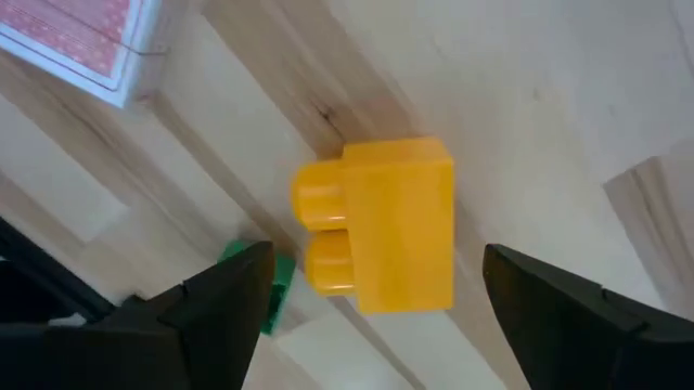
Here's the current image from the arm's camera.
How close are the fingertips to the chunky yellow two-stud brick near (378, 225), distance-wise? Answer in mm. 19
